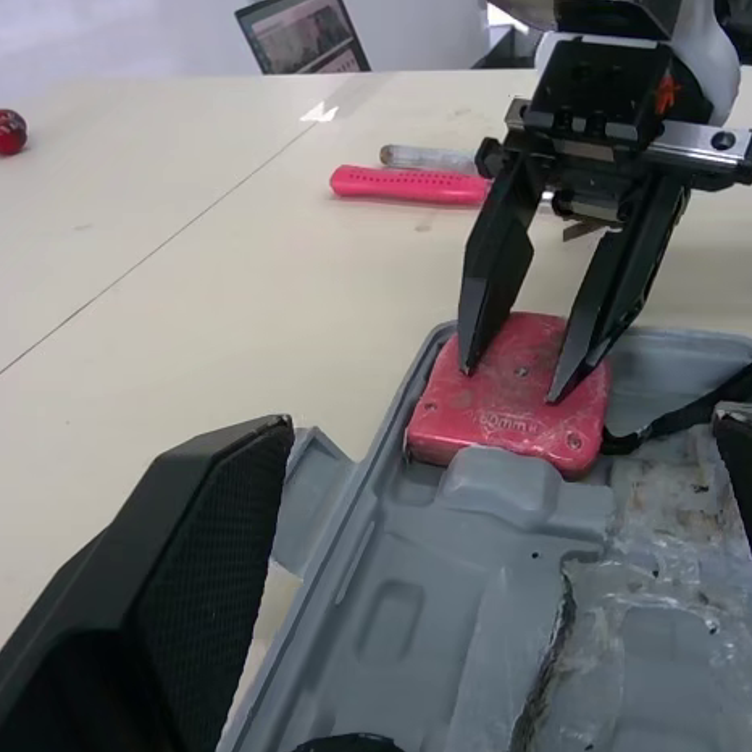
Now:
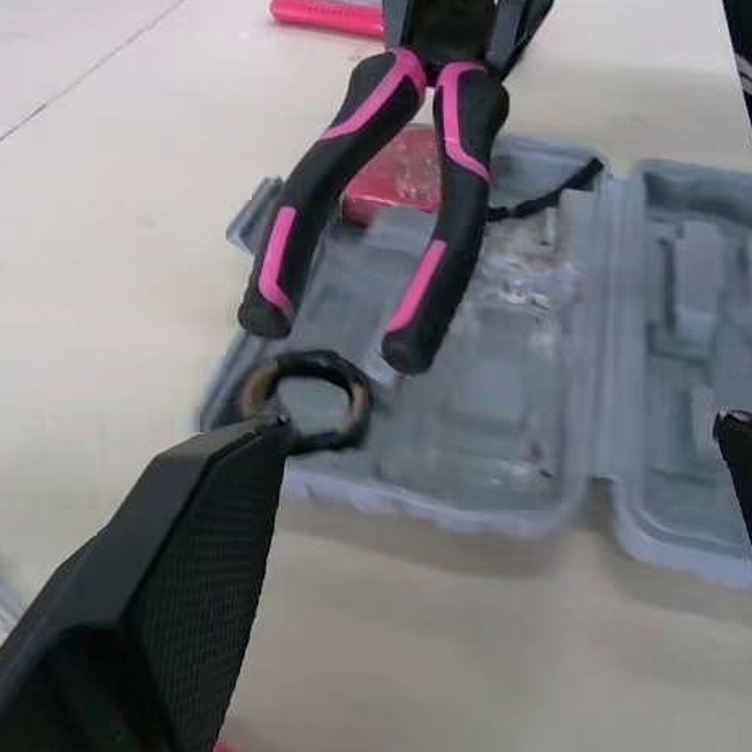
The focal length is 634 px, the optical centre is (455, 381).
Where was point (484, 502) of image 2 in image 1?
out of view
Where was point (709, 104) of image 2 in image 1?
out of view
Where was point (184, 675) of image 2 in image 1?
on the gripper
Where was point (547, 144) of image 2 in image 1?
[682, 331]
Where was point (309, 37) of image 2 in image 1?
[372, 209]
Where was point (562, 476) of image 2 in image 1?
out of view
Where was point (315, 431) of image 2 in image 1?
out of view
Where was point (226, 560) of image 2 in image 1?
on the gripper
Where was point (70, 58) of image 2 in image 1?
[114, 253]
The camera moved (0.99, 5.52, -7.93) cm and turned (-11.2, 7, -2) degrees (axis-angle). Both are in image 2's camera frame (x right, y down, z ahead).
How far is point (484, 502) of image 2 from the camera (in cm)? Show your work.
Match in image 1: out of view, so can't triangulate
Depth by eye: about 18.6 cm
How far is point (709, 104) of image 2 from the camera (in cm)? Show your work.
Match in image 1: out of view, so can't triangulate
Depth by eye: about 36.8 cm
